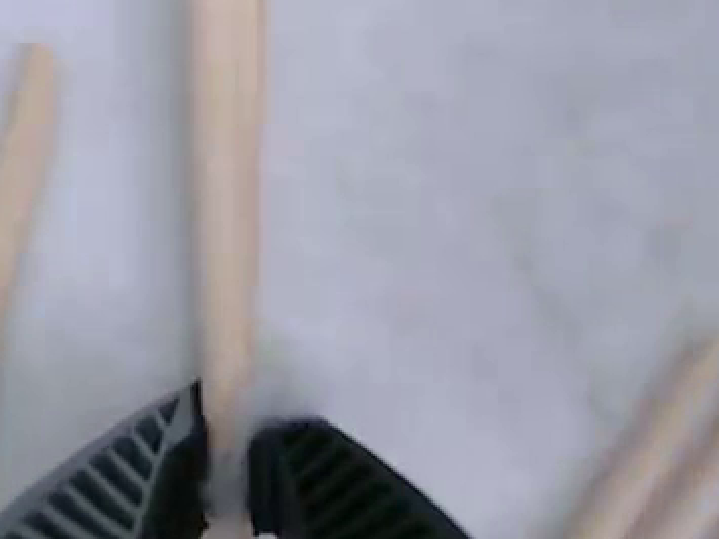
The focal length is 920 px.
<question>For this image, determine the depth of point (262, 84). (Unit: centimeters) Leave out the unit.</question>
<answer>12.6</answer>
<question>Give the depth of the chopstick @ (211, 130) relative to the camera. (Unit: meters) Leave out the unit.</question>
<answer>0.127</answer>
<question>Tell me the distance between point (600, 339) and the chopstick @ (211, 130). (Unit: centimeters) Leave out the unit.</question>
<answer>6.6</answer>
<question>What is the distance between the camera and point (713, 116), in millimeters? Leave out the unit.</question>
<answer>132</answer>
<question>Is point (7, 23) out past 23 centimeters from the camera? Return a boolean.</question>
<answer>False</answer>
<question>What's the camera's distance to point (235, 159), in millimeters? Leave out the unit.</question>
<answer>129</answer>
